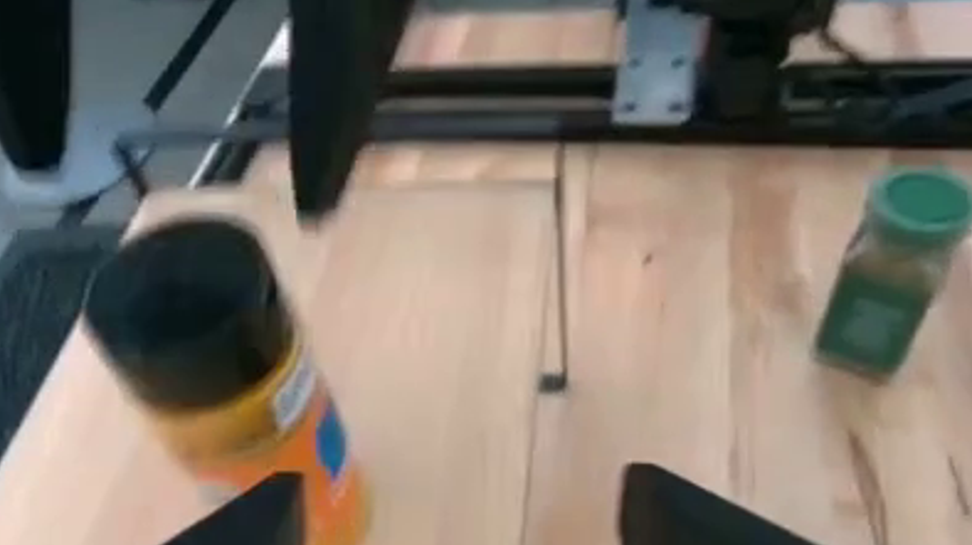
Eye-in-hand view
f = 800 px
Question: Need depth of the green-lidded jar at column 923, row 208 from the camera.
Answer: Depth: 35.7 centimetres.

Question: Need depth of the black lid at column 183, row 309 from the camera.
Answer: Depth: 17.3 centimetres.

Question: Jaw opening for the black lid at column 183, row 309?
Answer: I'd estimate 3.8 centimetres.

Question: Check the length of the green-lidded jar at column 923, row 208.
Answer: It measures roughly 11.1 centimetres.

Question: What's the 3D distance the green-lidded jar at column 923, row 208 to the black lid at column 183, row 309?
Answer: approx 34.1 centimetres

